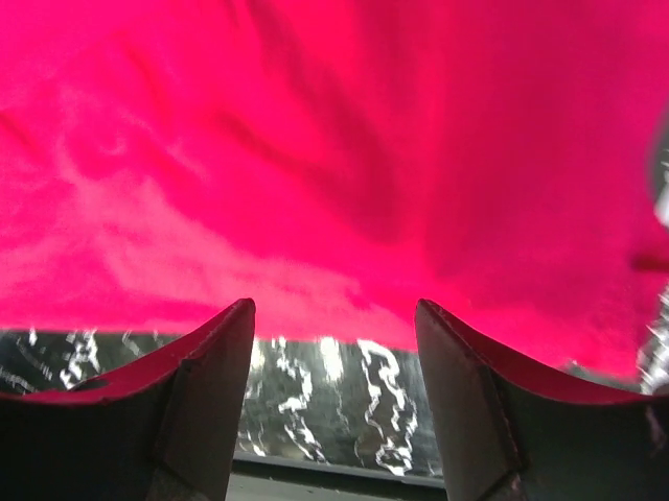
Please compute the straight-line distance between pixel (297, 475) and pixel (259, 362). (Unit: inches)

Looks like 6.0 in.

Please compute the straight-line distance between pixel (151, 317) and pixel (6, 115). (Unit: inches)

Looks like 4.5 in.

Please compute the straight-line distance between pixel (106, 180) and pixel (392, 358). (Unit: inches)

Looks like 6.2 in.

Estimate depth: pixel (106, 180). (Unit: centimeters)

17.2 cm.

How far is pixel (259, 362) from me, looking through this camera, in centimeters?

Roughly 23.6 cm.

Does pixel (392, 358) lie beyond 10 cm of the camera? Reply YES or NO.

YES

